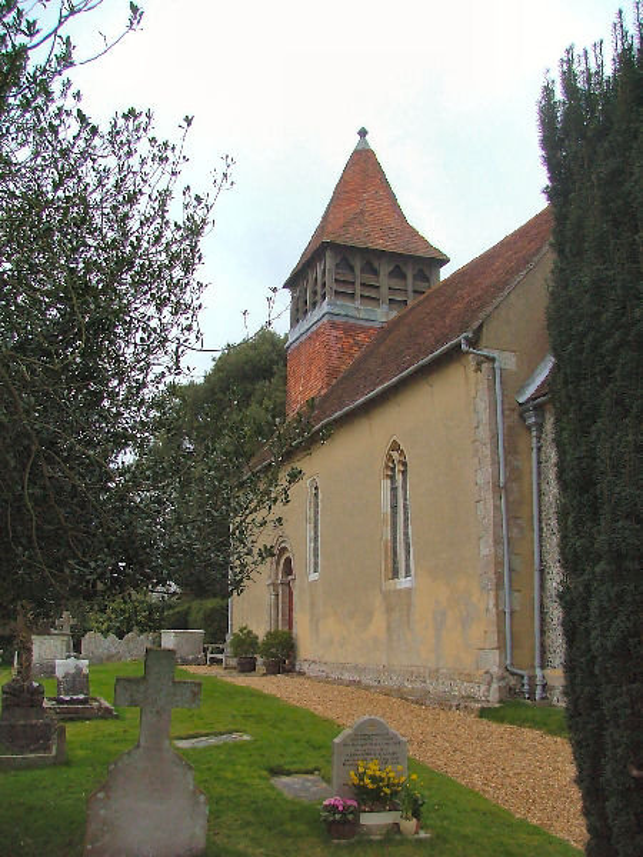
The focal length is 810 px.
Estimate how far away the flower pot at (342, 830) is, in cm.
547.3
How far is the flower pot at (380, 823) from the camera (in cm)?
562.1
